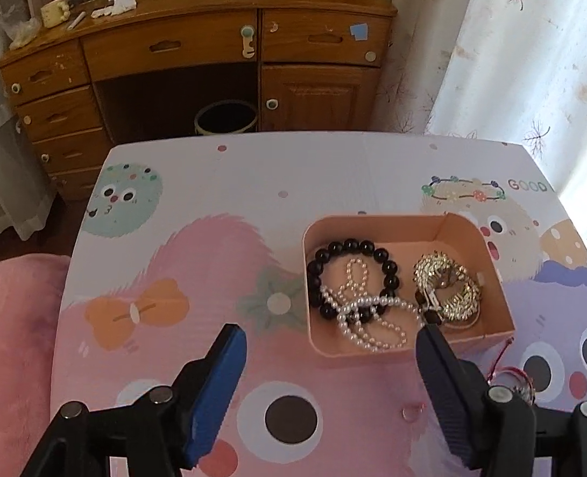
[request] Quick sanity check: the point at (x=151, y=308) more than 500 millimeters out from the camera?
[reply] Nope
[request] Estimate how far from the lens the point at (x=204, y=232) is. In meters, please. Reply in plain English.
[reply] Measured from the camera, the point at (x=204, y=232) is 0.340 meters away.
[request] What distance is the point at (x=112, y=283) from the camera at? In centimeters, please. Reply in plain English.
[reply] The distance from the camera to the point at (x=112, y=283) is 30.1 centimeters.
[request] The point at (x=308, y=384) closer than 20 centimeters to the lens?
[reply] Nope
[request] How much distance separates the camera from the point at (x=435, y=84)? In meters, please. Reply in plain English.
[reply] The z-distance from the camera to the point at (x=435, y=84) is 0.583 meters.
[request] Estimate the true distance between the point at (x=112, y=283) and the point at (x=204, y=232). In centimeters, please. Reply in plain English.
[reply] The distance of the point at (x=112, y=283) from the point at (x=204, y=232) is about 11.3 centimeters.
